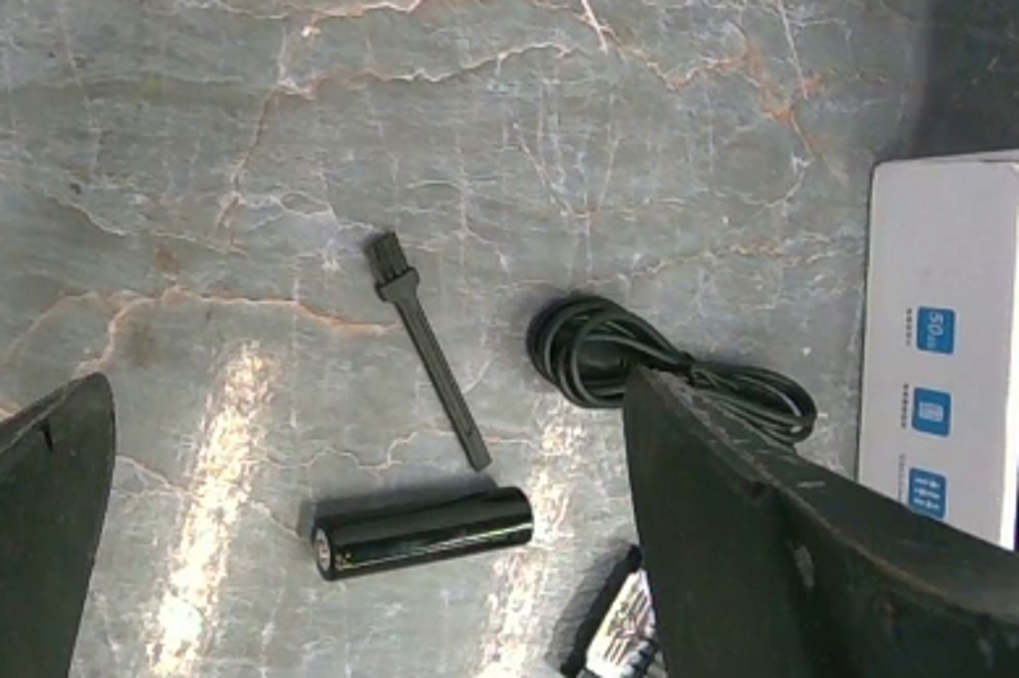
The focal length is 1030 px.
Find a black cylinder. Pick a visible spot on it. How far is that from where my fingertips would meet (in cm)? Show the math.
Where the fingertips would meet: pixel (367, 398), depth ≈ 14.9 cm
Black cylinder: pixel (378, 540), depth ≈ 29.4 cm
Forward = object depth − fingertip depth = 29.4 − 14.9 = 14.5 cm
Right of the fingertips ≈ 0.2 cm
Down from the fingertips ≈ 5.9 cm
Distance = √(forward² + right² + down²) = √(14.5² + 0.2² + 5.9²) = 15.7 cm
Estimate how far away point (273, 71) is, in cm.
28.7
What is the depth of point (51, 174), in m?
0.265
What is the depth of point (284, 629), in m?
0.299
